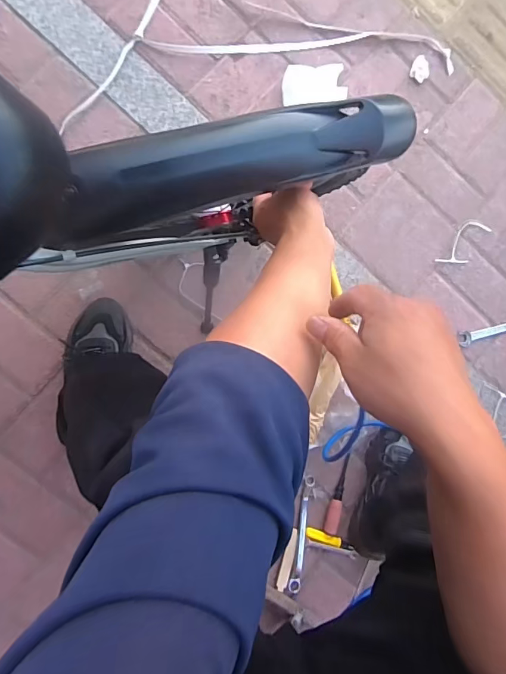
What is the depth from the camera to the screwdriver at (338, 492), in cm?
84.1
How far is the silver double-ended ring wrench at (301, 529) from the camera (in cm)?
82.8
